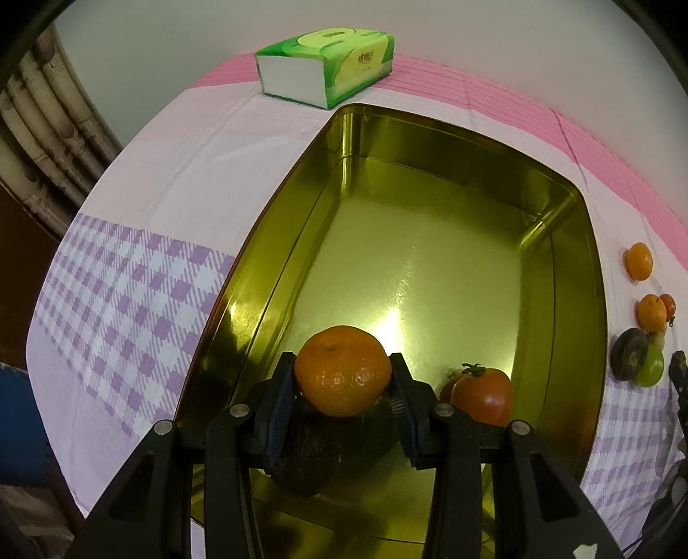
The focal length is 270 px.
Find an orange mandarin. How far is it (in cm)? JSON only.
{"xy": [343, 370], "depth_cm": 9.6}
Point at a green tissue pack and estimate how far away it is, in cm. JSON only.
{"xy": [327, 65], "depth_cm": 17.0}
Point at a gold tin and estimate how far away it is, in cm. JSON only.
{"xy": [559, 275], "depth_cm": 13.8}
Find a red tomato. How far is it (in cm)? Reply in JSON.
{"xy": [484, 396], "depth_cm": 9.8}
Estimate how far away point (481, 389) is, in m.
0.100
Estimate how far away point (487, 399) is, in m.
0.097
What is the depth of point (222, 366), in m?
0.105
